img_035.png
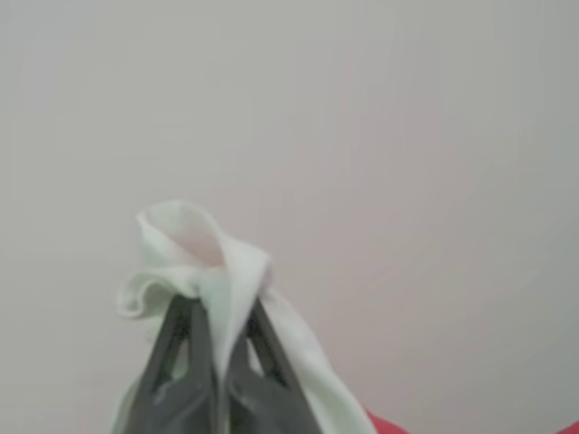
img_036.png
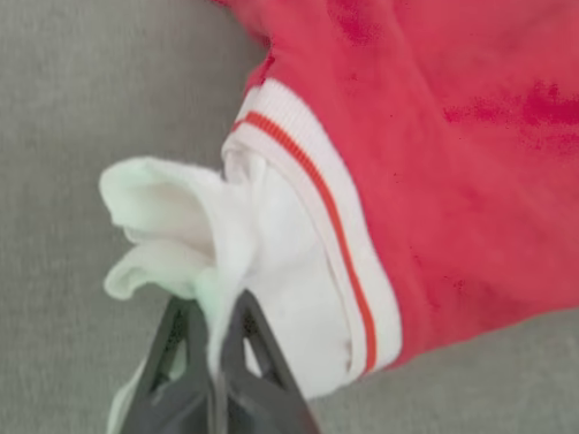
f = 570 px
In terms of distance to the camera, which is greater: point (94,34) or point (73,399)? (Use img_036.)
Probably point (94,34).

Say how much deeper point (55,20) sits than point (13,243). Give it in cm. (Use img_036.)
by 4.2 centimetres

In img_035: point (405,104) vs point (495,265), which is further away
It would be point (495,265).

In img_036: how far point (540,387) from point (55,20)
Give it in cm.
Looks like 26.4 centimetres.

